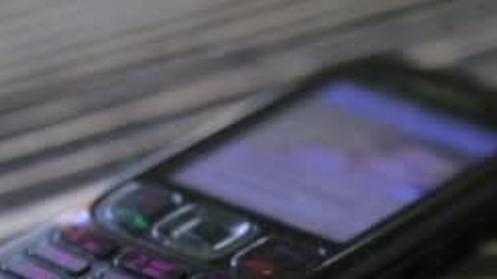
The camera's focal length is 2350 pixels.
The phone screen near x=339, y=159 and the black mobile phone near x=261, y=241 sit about 1.3 inches from each other.
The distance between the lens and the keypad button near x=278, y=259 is 14.6 inches.
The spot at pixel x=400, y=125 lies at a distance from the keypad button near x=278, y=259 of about 2.3 inches.
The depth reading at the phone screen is 15.9 inches.
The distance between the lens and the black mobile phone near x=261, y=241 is 14.8 inches.
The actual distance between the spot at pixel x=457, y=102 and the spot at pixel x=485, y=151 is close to 0.7 inches.
